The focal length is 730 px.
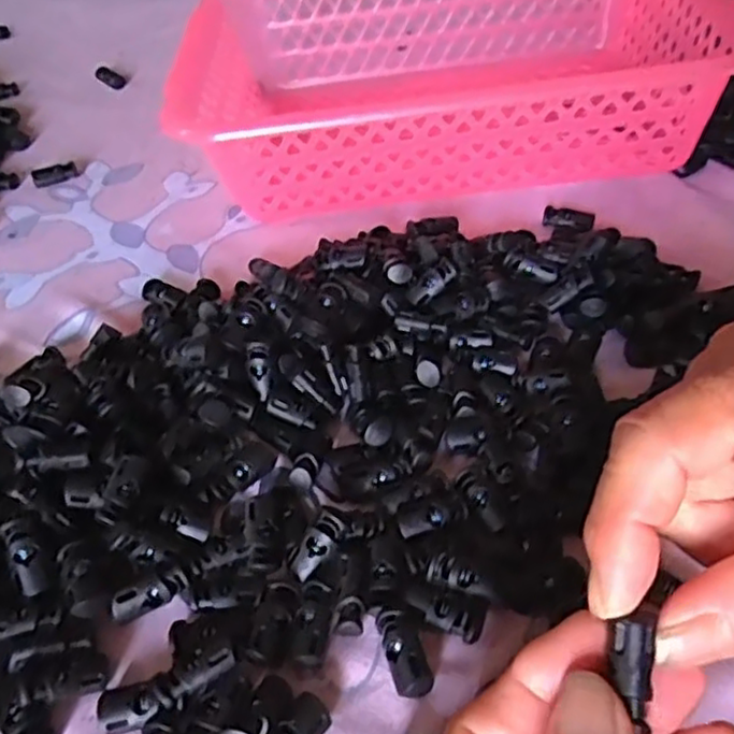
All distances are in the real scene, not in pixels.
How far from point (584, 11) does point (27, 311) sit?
0.406 metres

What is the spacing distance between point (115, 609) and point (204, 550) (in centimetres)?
3.6

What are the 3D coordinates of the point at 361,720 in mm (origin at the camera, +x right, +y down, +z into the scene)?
(-2, 113, 236)

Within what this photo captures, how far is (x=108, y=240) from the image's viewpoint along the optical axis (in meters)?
0.419

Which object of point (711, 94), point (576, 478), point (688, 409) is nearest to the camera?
point (688, 409)

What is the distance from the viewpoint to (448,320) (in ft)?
1.095

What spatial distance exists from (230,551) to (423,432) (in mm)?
90

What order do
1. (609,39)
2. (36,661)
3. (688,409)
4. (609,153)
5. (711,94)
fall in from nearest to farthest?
(688,409)
(36,661)
(711,94)
(609,153)
(609,39)

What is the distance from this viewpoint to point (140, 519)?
0.270 metres

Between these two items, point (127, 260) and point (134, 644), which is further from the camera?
point (127, 260)

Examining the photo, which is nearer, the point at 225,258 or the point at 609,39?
the point at 225,258

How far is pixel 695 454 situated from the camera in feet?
0.556

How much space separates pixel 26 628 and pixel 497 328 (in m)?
0.227

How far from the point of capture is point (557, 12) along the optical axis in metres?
0.490

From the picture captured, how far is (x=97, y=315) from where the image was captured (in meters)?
0.372

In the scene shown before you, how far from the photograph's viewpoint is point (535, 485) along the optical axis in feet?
0.919

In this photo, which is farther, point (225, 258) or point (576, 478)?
point (225, 258)

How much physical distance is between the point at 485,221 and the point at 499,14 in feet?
0.569

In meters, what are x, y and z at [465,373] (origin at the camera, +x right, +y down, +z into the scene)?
(0.044, 0.003, 0.324)

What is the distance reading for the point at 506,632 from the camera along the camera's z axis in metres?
0.251

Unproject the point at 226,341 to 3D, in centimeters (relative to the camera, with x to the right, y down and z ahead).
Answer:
(-6.1, -1.1, 31.5)

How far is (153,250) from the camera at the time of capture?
1.342ft

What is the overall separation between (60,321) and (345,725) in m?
0.245
